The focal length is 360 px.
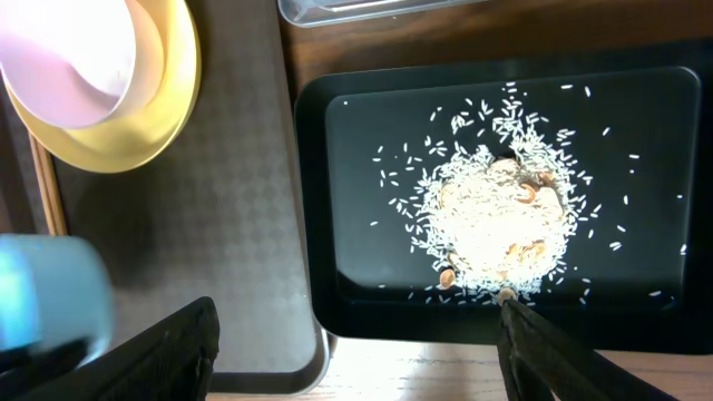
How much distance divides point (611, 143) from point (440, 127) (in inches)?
4.47

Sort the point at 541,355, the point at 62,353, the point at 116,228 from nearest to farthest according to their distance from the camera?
the point at 541,355
the point at 62,353
the point at 116,228

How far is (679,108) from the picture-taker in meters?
0.231

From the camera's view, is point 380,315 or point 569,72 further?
point 380,315

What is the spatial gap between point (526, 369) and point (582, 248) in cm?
20.9

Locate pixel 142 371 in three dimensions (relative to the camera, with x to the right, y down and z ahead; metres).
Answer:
(-0.040, 0.033, 0.068)

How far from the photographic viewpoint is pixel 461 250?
0.887 feet

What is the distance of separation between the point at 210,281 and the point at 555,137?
0.996 feet

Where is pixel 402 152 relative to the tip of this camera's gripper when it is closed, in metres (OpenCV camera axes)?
(0.037, -0.070, 0.176)

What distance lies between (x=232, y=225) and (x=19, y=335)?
0.149 meters

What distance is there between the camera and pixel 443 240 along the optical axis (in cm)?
27.5

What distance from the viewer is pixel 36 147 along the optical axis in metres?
0.333

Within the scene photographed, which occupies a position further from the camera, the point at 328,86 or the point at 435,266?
the point at 435,266

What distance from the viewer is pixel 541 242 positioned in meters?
0.256

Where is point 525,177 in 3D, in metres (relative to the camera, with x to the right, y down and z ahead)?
(0.120, -0.015, 0.250)

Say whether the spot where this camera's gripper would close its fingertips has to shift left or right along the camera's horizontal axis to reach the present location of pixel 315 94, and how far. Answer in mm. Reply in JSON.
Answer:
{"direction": "left", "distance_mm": 26}

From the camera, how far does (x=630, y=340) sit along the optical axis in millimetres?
242

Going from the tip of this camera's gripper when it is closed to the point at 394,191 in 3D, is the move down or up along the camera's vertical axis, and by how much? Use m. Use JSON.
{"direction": "up", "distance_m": 0.041}

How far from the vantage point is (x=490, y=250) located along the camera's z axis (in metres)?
0.261

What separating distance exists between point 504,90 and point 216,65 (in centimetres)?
21.9

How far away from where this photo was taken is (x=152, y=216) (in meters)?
0.325

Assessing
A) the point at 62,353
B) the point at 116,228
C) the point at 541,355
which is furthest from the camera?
the point at 116,228

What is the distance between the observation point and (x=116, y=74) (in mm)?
297

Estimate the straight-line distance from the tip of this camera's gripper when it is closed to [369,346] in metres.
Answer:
0.233

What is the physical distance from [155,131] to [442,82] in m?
0.237

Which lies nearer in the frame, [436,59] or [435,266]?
[436,59]

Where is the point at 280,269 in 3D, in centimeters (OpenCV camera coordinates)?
(-6.2, 6.0, 30.9)
